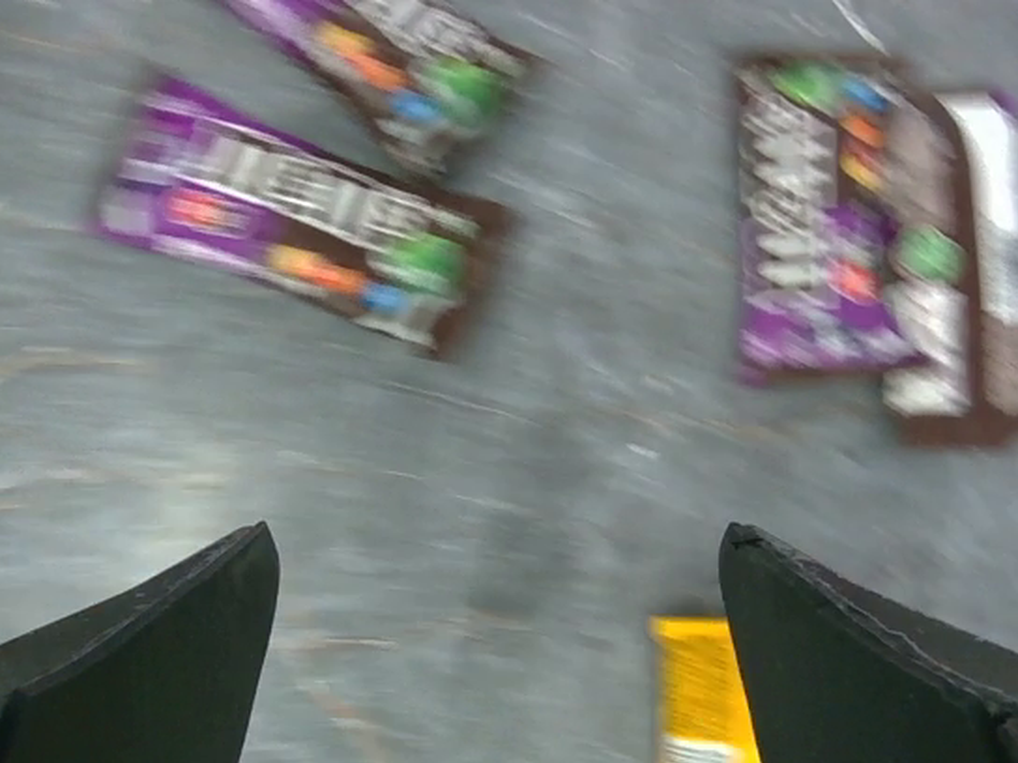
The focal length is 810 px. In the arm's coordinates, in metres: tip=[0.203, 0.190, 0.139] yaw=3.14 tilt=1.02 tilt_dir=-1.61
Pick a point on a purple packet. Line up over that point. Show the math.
Purple packet: pixel (231, 197)
Going straight down, the gripper lands at: (480, 549)
Offset right in the picture ≈ -0.082 m
Offset up in the picture ≈ 0.114 m
Picture right, in the arm's axes = (cos(yaw), sin(yaw)) = (cos(3.14), sin(3.14)) = (-1.000, 0.002)
Picture up, in the arm's axes = (-sin(yaw), cos(yaw)) = (-0.002, -1.000)
Move = offset right · picture right + offset up · picture up = -0.082 · (-1.000, 0.002) + 0.114 · (-0.002, -1.000) = (0.082, -0.114) m
New position = tip + move = (0.203, 0.190) + (0.082, -0.114) = (0.285, 0.076) m
Distance to move = √(0.082² + (-0.114)²) = 0.140 m
Lined up to begin with (within 0.02 m)? 0.140 ≥ 0.02, so no
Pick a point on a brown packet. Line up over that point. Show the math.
Brown packet: pixel (962, 403)
Going straight down, the gripper lands at: (480, 549)
Offset right in the picture ≈ 0.164 m
Offset up in the picture ≈ 0.048 m
Picture right, in the arm's axes = (cos(yaw), sin(yaw)) = (cos(3.14), sin(3.14)) = (-1.000, 0.002)
Picture up, in the arm's axes = (-sin(yaw), cos(yaw)) = (-0.002, -1.000)
Move = offset right · picture right + offset up · picture up = 0.164 · (-1.000, 0.002) + 0.048 · (-0.002, -1.000) = (-0.164, -0.048) m
New position = tip + move = (0.203, 0.190) + (-0.164, -0.048) = (0.039, 0.142) m
Distance to move = √((-0.164)² + (-0.048)²) = 0.171 m
Lined up to begin with (within 0.02 m)? 0.171 ≥ 0.02, so no
